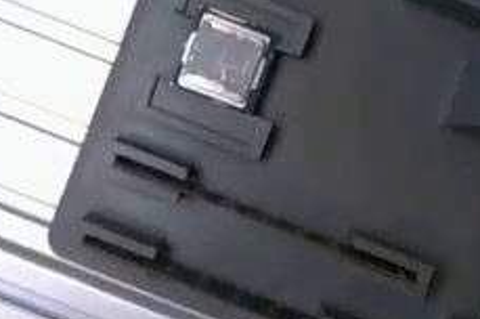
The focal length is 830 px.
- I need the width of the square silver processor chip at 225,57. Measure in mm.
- Around 35 millimetres across.
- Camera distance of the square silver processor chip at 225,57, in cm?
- 34.9 centimetres from the camera.
